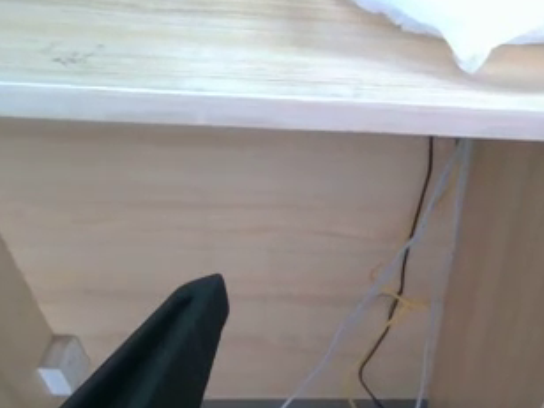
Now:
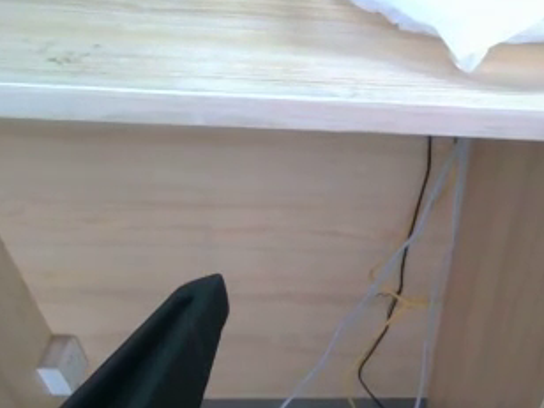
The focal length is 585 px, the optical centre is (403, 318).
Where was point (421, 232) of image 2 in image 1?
[422, 233]
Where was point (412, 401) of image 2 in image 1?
[413, 402]
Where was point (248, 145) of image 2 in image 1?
[249, 146]
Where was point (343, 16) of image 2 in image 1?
[346, 17]
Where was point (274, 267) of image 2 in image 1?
[275, 268]
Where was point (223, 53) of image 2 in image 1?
[226, 54]
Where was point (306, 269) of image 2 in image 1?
[307, 270]
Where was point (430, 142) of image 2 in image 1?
[431, 142]
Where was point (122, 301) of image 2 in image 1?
[124, 301]
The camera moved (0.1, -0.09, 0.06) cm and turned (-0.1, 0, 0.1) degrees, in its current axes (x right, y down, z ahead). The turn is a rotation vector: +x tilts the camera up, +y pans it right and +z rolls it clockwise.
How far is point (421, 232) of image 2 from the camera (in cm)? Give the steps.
Match in image 1: (422, 233)
Lens distortion: small
Corrected for the turn = (422, 233) rotated by (0.1, 0, -0.1) degrees = (422, 232)
Parallax in x = 422 - 421 = 1 px, too small to triangulate
Depth ≈ 91.0 cm
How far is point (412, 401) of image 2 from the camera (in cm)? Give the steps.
Match in image 1: (413, 402)
Lens distortion: small
Corrected for the turn = (413, 402) rotated by (0.1, 0, -0.1) degrees = (413, 401)
Parallax in x = 413 - 412 = 1 px, too small to triangulate
Depth ≈ 122.4 cm
